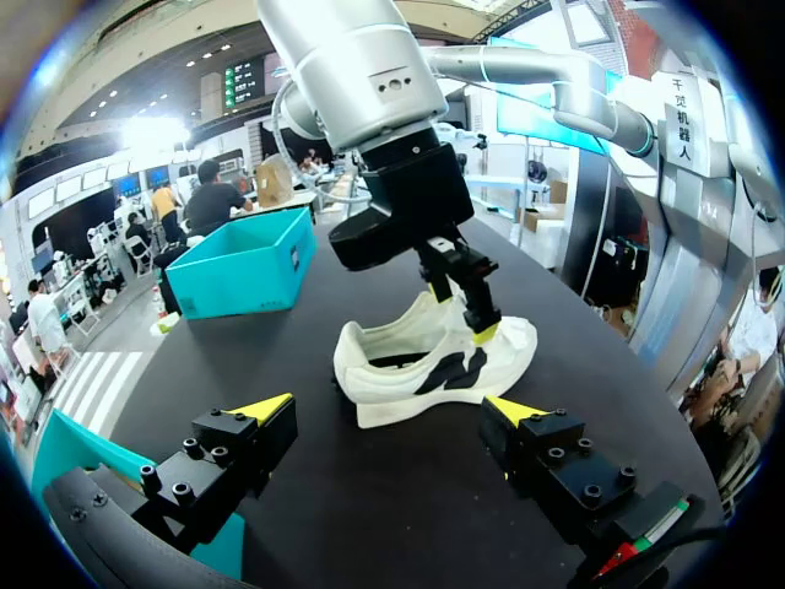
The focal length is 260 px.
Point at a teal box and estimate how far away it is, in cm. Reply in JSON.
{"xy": [249, 266], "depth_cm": 45.0}
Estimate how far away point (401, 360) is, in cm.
31.8
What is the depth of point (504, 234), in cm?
308.5
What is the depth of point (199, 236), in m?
1.263
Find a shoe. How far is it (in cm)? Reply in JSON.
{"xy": [401, 350], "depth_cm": 31.8}
